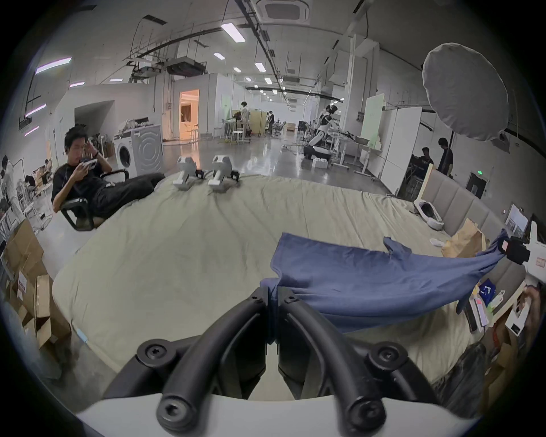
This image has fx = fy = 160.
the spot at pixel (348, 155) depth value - 4.8 meters
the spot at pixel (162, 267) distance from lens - 0.4 meters
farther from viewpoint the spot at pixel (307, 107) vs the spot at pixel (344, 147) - the spot at pixel (307, 107)
